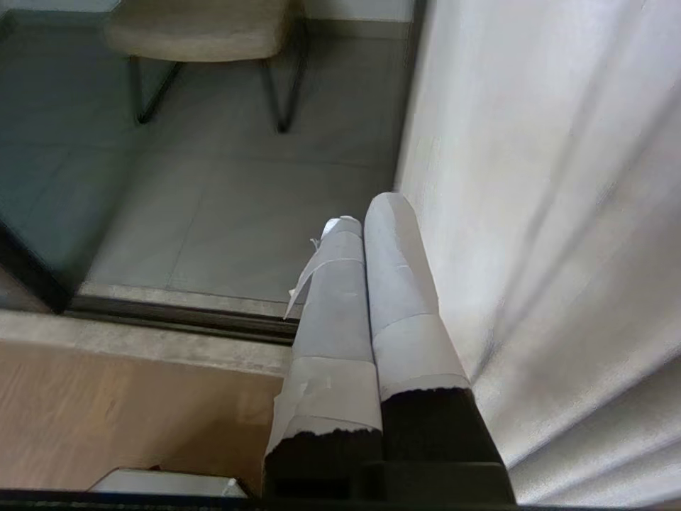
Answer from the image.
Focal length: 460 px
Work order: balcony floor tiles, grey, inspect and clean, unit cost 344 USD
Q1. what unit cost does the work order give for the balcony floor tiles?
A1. 344 USD

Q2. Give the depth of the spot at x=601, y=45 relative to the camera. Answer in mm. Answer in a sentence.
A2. Judging by eye, the spot at x=601, y=45 is 276 mm from the camera.

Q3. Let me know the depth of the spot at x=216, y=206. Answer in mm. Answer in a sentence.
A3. The depth of the spot at x=216, y=206 is 1636 mm.

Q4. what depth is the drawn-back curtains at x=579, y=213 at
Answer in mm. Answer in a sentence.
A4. From the viewpoint of this photo, the drawn-back curtains at x=579, y=213 are 392 mm away.

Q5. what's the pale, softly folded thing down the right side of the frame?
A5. It's a light-coloured curtain.

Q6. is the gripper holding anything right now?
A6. no, nothing held

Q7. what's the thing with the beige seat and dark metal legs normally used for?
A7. sitting on

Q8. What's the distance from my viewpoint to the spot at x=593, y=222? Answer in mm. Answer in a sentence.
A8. The distance between the lens and the spot at x=593, y=222 is 395 mm.

